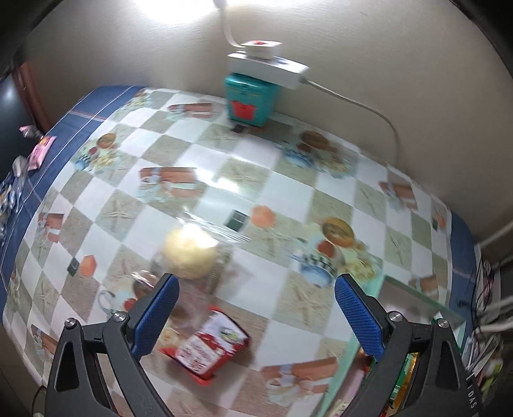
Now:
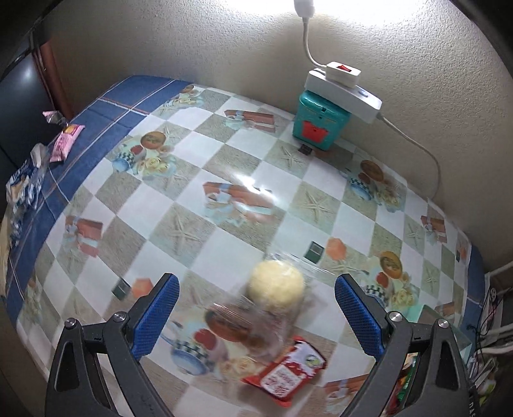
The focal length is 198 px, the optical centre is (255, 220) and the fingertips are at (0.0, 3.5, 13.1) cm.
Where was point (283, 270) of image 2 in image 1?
[190, 234]
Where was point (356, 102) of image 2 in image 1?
[274, 71]
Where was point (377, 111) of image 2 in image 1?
[299, 75]
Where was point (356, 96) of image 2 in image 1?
[274, 65]
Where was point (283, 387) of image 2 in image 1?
[200, 362]
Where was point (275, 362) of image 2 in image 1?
[191, 334]
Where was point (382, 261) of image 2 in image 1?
[325, 228]
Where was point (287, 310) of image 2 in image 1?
[193, 274]
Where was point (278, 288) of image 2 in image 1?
[180, 249]
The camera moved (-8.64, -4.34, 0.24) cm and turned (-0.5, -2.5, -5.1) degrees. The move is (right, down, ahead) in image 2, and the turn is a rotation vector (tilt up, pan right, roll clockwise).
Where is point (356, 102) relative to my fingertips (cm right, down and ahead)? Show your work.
Match in image 1: (274, 71)
Lens distortion: too large to triangulate
Depth ≈ 21.4 cm
Right of the camera ≈ 14.1 cm
Down from the camera ≈ -16.6 cm
Offset = (right, down, depth) - fingertips = (14.1, -16.6, 21.4) - (0.0, 3.5, 13.1) = (14.1, -20.1, 8.3) cm
Would the fingertips close on that exact spot? no
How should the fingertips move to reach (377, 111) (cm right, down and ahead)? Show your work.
Match in image 1: (299, 75)
Lens distortion: too large to triangulate
Depth ≈ 20.5 cm
Right of the camera ≈ 17.0 cm
Down from the camera ≈ -15.2 cm
Offset = (right, down, depth) - fingertips = (17.0, -15.2, 20.5) - (0.0, 3.5, 13.1) = (17.0, -18.7, 7.4) cm
Would the fingertips close on that exact spot? no
